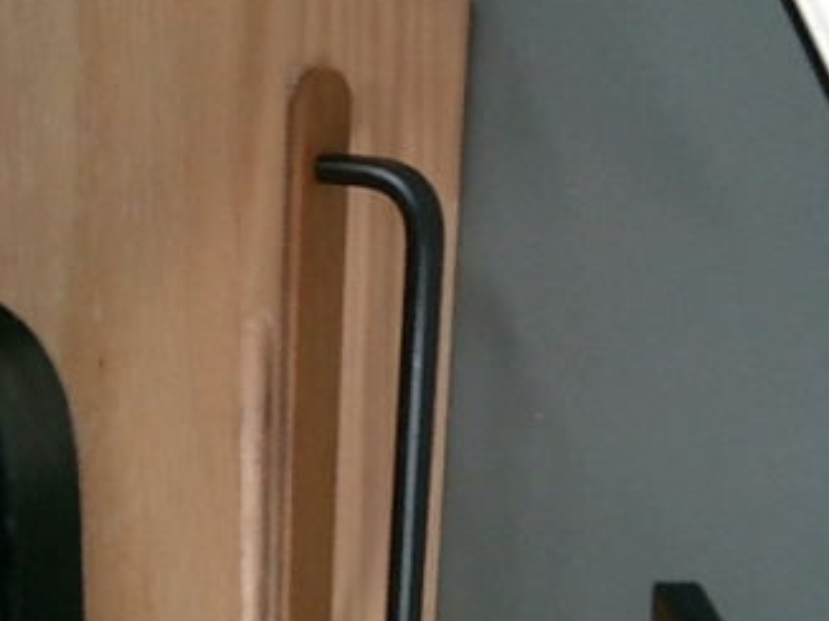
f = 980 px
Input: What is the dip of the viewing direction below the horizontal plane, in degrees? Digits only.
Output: 65
